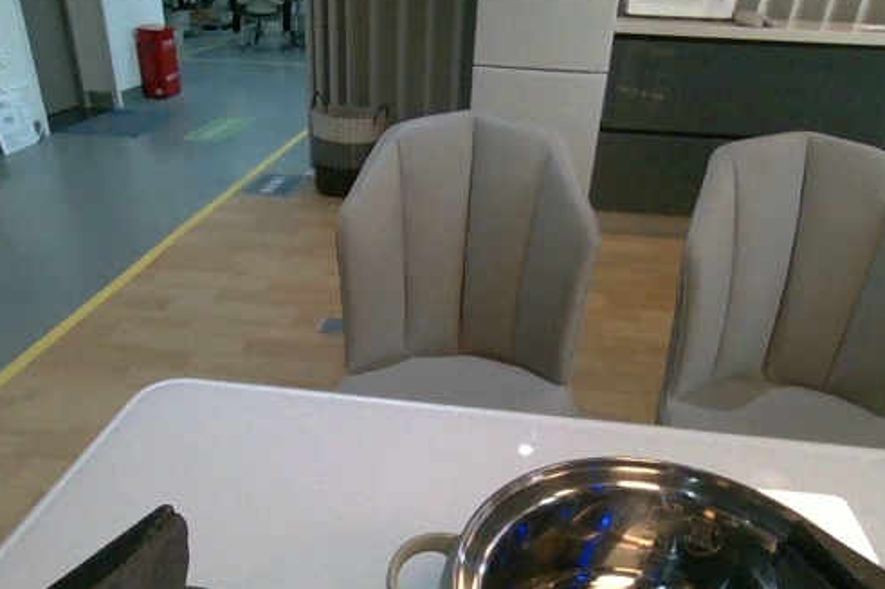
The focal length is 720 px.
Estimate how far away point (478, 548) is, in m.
0.406
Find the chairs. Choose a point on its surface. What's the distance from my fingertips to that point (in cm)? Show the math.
Where the fingertips would meet: at (476, 539), depth ~ 10.2 cm
Chairs: at (465, 251), depth ~ 141.8 cm
Forward = object depth - fingertip depth = 141.8 - 10.2 = 131.6 cm
Right of the fingertips ~ 9.5 cm
Down from the fingertips ~ -29.1 cm
Straight-line distance = sqrt(forward**2 + right**2 + down**2) = sqrt(131.6**2 + 9.5**2 + (-29.1)**2) = 135.1 cm
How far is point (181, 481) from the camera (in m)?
0.678
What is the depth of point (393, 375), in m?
1.433
